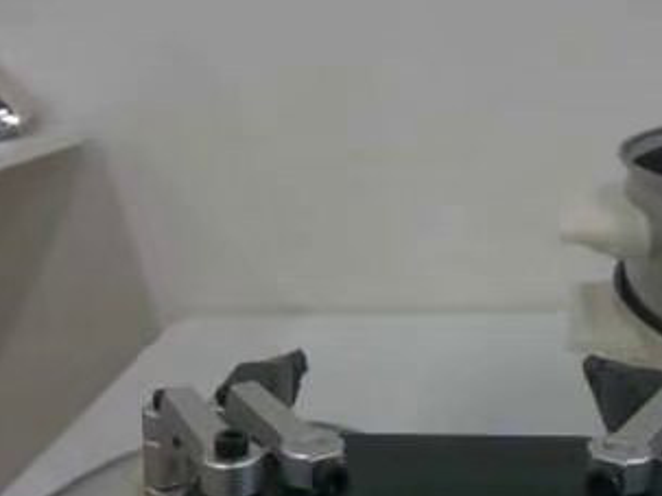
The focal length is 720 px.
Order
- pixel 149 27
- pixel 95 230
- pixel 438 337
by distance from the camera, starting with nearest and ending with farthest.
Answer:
pixel 438 337 → pixel 149 27 → pixel 95 230

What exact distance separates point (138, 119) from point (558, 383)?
50.1cm

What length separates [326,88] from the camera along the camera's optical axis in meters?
0.72

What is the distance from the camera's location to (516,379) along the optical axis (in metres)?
0.59

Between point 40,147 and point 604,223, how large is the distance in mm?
552

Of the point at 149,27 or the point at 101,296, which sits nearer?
the point at 149,27

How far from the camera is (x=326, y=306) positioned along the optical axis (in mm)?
773

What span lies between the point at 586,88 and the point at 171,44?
0.42 meters

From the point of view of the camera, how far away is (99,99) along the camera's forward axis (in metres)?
0.79

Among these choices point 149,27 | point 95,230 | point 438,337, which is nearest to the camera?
point 438,337

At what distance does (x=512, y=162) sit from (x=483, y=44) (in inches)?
4.68

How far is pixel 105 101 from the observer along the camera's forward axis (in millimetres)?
785

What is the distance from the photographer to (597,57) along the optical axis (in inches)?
25.77

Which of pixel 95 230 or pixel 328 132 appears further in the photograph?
pixel 95 230

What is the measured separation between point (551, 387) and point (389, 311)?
0.21 metres

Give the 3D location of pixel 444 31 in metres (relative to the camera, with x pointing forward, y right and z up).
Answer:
(0.682, 0.111, 0.210)

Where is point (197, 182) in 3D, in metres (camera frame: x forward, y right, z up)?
(0.783, -0.139, 0.070)

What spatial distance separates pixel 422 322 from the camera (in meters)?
0.71

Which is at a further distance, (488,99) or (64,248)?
(64,248)

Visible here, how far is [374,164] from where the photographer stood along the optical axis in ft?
2.40

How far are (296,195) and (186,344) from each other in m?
0.18

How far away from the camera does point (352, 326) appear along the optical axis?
71.8 centimetres

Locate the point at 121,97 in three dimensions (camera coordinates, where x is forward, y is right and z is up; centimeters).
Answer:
(78.0, -21.8, 15.9)
